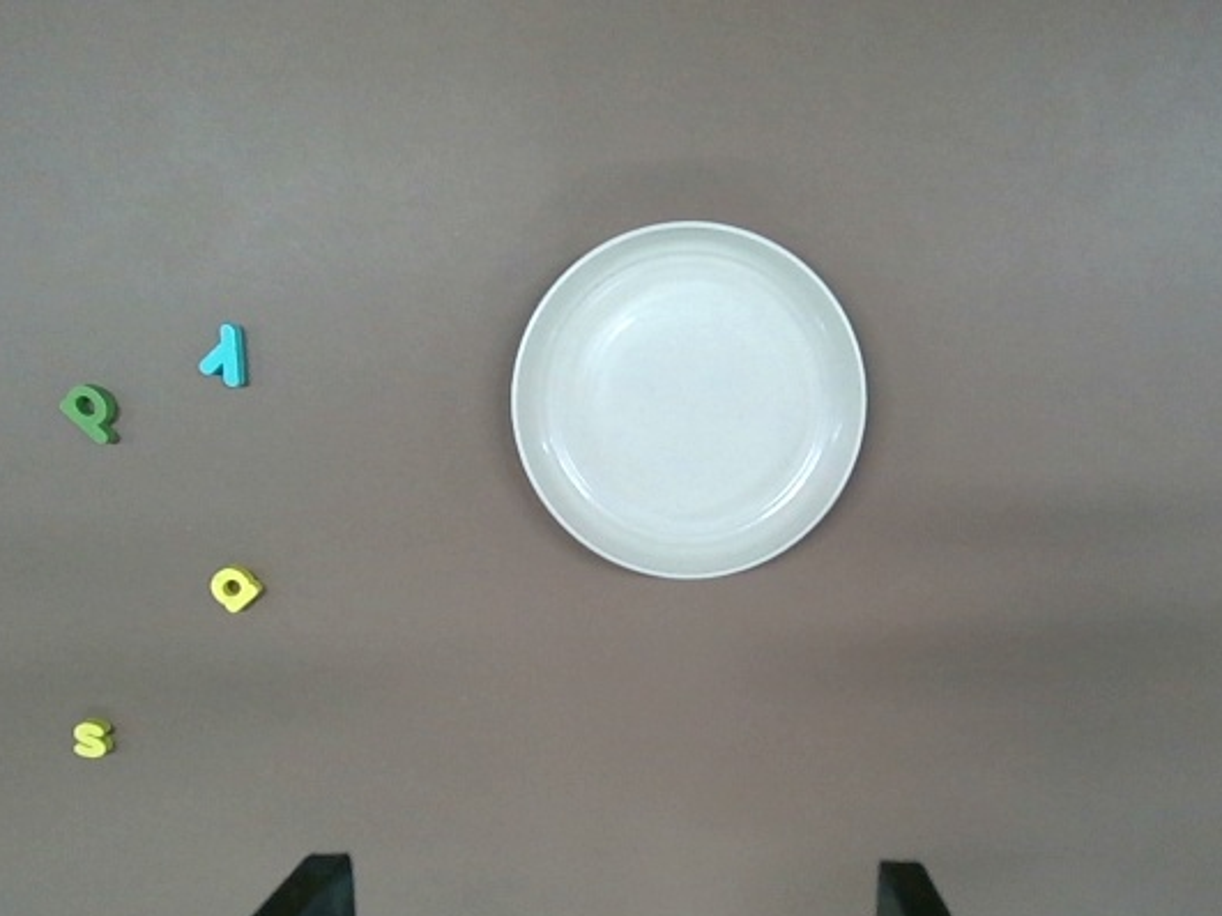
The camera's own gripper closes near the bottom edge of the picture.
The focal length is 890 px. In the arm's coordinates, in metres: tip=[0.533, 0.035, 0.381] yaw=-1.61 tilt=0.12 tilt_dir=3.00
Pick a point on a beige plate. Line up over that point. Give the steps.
Beige plate: at (689, 399)
Going straight down, the gripper lands at: (664, 507)
Offset right in the image ~ 0.016 m
Offset up in the image ~ 0.064 m
Image right, in the arm's axes = (cos(yaw), sin(yaw)) = (cos(-1.61), sin(-1.61)) = (-0.039, -0.999)
Image up, in the arm's axes = (-sin(yaw), cos(yaw)) = (0.999, -0.039)
Move = offset right * image right + offset up * image up = 0.016 * (-0.039, -0.999) + 0.064 * (0.999, -0.039) = (0.063, -0.018) m
Goal = tip + move = (0.533, 0.035) + (0.063, -0.018) = (0.596, 0.017) m
Length of the move = sqrt(0.063**2 + (-0.018)**2) = 0.066 m
Already lined up (within 0.02 m)? 0.066 >= 0.02, so no
